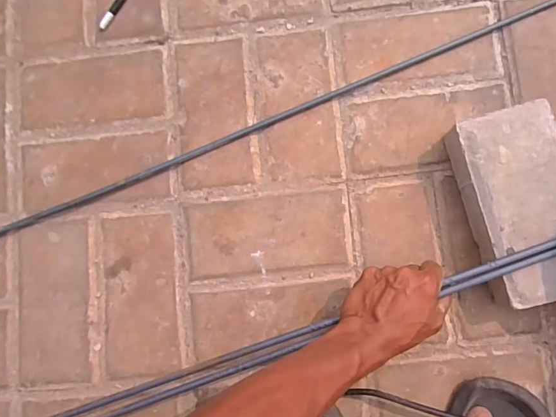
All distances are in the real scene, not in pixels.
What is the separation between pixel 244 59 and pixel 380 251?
29.9cm

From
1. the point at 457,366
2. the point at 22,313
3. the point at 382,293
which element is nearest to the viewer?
the point at 382,293

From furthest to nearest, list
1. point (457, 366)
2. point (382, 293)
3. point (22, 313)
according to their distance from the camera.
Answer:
point (22, 313) → point (457, 366) → point (382, 293)

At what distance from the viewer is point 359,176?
509 millimetres

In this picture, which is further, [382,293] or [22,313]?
[22,313]

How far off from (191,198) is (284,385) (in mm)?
292

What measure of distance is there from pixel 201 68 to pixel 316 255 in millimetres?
282

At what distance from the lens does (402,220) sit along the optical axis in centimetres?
49.3

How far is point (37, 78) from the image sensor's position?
585 millimetres

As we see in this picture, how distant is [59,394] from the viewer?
1.782 ft

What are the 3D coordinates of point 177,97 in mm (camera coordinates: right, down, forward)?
(-125, -143, 554)

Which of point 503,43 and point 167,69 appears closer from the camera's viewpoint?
point 503,43

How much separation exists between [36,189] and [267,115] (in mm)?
308

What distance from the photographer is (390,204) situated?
49.7 cm

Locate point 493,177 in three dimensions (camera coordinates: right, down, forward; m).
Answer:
(0.230, -0.033, 0.423)

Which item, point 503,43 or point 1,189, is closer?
point 503,43

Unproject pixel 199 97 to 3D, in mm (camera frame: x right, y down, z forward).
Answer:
(-96, -142, 547)

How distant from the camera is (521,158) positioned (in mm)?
417

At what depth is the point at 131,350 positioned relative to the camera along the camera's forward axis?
1.740 ft

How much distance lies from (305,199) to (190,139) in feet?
0.542

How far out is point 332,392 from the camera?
1.079ft

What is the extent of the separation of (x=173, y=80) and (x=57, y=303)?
31.1 cm

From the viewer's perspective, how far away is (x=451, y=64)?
50.1 cm
